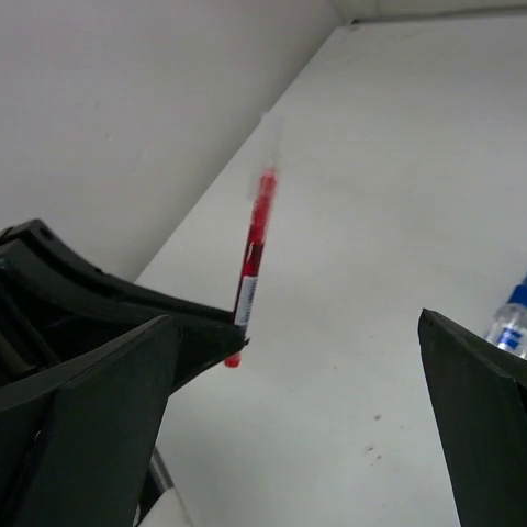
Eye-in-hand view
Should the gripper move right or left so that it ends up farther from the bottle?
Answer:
left
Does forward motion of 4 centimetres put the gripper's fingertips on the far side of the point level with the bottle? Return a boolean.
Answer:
false
